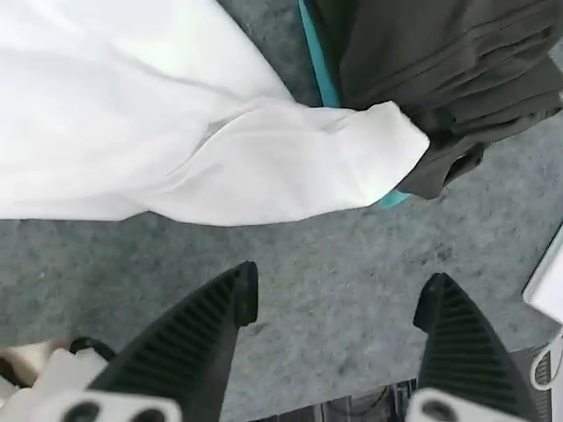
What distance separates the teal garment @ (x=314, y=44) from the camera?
Roughly 25.0 cm.
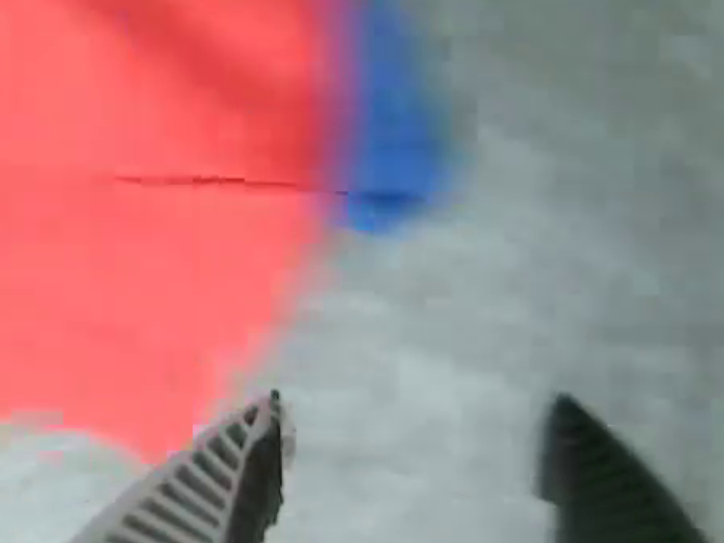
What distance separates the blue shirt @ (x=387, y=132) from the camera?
Roughly 18.1 cm.
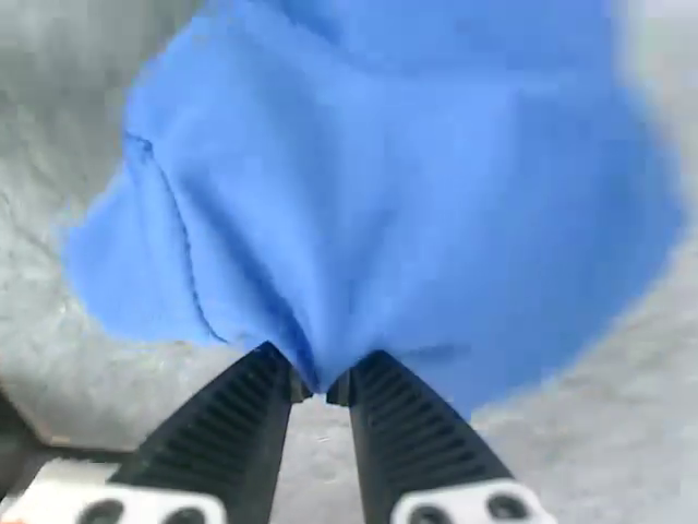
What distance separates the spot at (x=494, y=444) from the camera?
Roughly 26.5 cm.
